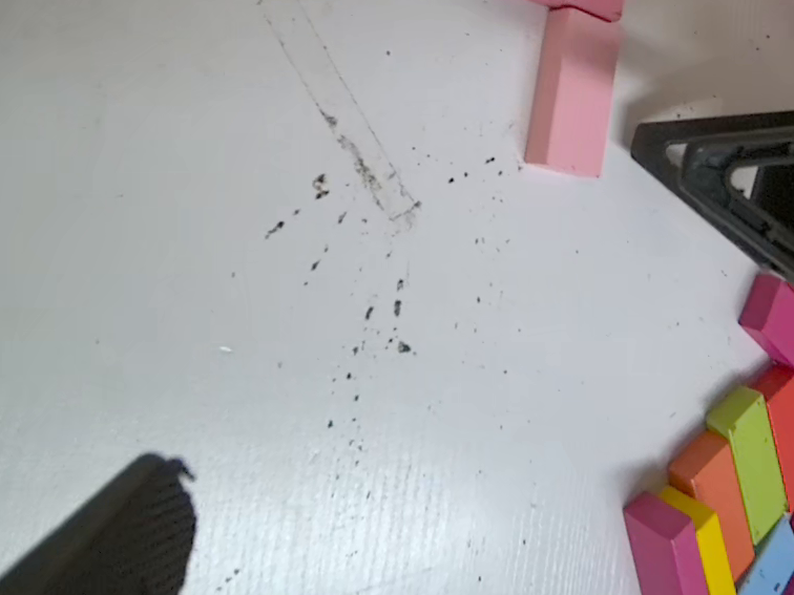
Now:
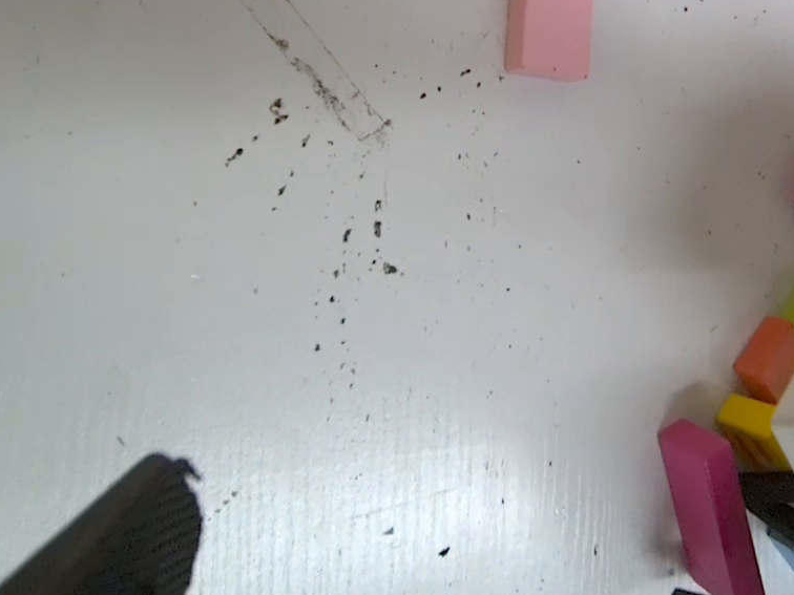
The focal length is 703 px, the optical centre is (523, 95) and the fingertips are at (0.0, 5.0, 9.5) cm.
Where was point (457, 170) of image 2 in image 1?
[473, 254]
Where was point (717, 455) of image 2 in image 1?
[678, 529]
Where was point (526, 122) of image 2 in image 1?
[538, 212]
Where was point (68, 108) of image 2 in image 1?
[122, 170]
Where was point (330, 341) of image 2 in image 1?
[342, 418]
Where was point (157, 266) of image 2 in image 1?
[189, 336]
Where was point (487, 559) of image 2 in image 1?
out of view
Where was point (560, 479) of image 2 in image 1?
[531, 557]
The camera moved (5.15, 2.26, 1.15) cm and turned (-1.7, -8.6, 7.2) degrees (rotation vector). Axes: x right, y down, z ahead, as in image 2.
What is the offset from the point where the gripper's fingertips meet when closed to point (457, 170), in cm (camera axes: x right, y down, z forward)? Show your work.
In image 1: (473, 254)
Lens distortion: small
Without the rotation = (473, 254) rotated by (1.7, 8.6, -7.2) degrees = (597, 231)
Parallax in x = 597 - 457 = 140 px
Pixels from centre = 597 - 523 = 74 px
Depth = (focal length * move right - pixels from centre * move ahead) / parallax = (703 * 5.15 - 74 * 1.15) / 140 = (3620.45 - 85.1) / 140 = 3535.35 / 140 = 25.3 cm
Right of the camera ~ -2.4 cm
Down from the camera ~ 2.5 cm
Offset = (right, down, depth) - fingertips = (-2.4, 2.5, 25.3) - (0.0, 5.0, 9.5) = (-2.4, -2.5, 15.8) cm
Would the fingertips close on that exact spot? no
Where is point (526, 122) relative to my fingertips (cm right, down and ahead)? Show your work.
In image 1: (538, 212)
Lens distortion: small
Without the rotation = (538, 212) rotated by (1.7, 8.6, -7.2) degrees = (658, 183)
Parallax in x = 658 - 526 = 132 px
Pixels from centre = 658 - 523 = 135 px
Depth = (focal length * move right - pixels from centre * move ahead) / parallax = (703 * 5.15 - 135 * 1.15) / 132 = (3620.45 - 155.25) / 132 = 3465.2 / 132 = 26.3 cm
Right of the camera = (x - centre x) * depth / focal length = (526 - 523) * 26.3 / 703 = 0.1 cm
Down from the camera = (y - centre y) * depth / focal length = (122 - 95) * 26.3 / 703 = 1.0 cm
Offset = (right, down, depth) - fingertips = (0.1, 1.0, 26.3) - (0.0, 5.0, 9.5) = (0.1, -4.0, 16.8) cm
Would the fingertips close on that exact spot? no
